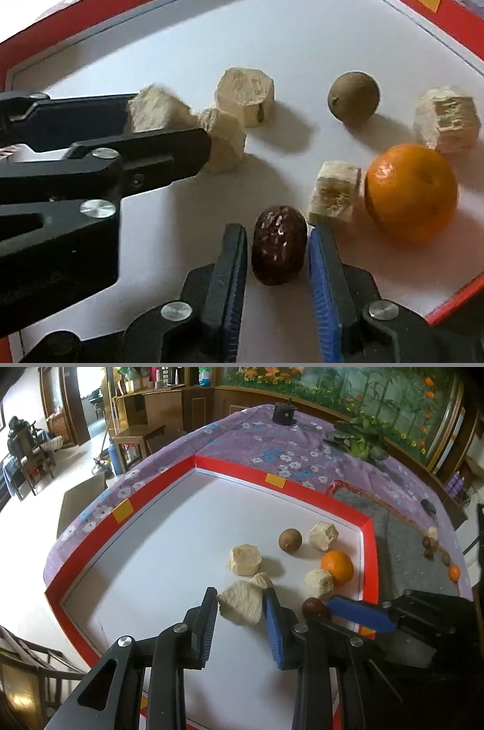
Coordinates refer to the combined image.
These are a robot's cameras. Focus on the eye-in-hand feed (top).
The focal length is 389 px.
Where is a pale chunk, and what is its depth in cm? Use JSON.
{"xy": [334, 196], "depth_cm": 12.5}
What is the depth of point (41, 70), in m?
0.23
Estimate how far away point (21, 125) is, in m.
0.12
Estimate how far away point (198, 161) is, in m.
0.14
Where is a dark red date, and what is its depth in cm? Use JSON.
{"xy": [279, 244], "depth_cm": 12.1}
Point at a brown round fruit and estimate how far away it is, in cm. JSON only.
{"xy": [354, 98], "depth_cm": 15.7}
